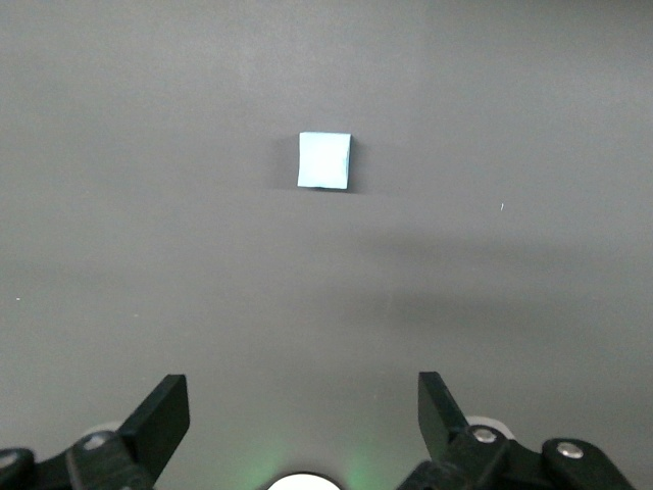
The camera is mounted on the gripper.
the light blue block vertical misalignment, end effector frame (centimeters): 15.7 up
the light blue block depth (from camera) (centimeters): 49.9
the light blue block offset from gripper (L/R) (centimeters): 0.1 right
